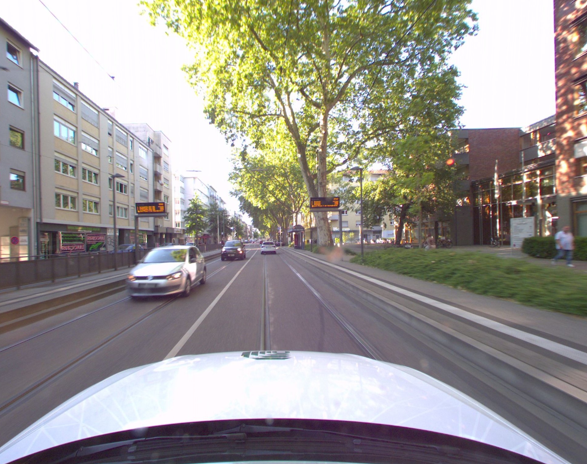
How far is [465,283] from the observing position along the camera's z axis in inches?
287

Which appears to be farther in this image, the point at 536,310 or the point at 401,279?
the point at 401,279

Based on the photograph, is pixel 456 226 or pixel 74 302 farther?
pixel 456 226

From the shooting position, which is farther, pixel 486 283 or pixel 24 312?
pixel 486 283

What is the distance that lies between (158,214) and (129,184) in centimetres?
2262

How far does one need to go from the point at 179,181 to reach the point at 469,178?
5531 cm

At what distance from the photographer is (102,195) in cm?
2790

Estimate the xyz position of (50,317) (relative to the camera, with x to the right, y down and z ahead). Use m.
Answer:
(-5.11, 1.78, 5.67)

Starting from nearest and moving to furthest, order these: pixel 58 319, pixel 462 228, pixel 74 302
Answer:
pixel 58 319
pixel 74 302
pixel 462 228

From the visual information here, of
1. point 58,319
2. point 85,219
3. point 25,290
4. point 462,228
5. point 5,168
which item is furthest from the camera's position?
point 462,228

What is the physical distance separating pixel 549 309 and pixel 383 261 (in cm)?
705

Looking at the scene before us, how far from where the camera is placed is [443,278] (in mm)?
8279

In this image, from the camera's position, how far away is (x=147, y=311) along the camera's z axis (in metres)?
6.33

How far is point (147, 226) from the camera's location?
39036mm

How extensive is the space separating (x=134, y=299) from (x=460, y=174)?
132 ft

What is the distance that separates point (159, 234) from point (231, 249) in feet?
80.8

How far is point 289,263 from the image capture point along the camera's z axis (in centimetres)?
1964

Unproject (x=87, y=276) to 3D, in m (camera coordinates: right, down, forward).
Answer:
(-8.40, 1.77, 11.15)

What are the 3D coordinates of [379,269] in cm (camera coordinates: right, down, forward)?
(320, 143, 1176)

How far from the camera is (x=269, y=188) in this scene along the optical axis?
54.0 meters

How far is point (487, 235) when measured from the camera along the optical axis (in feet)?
121

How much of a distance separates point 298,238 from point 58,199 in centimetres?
2739

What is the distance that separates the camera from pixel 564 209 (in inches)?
705
